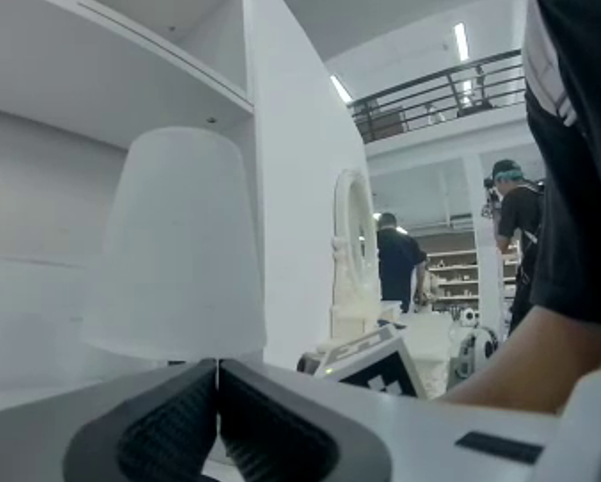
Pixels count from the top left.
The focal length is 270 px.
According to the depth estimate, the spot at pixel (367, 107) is 4.3 m from the camera.
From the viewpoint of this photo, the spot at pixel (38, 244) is 0.3 m away.
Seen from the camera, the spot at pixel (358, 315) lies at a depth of 1.1 m.
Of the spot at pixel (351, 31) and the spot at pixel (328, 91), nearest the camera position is the spot at pixel (328, 91).
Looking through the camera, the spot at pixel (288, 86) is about 1.1 m away.
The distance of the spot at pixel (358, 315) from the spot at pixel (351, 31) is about 5.4 m.
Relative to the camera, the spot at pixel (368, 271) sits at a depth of 1.6 m.
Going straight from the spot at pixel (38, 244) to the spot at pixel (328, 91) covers 1.7 m.
